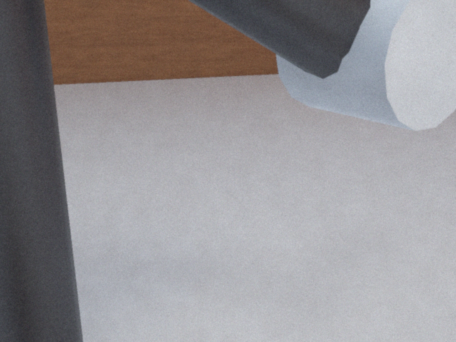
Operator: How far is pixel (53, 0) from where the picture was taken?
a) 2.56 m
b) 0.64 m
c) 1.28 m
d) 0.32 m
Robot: a
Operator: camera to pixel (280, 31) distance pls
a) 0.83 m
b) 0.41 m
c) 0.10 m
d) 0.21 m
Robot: b
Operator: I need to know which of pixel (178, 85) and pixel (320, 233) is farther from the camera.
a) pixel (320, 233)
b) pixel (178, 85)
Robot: b
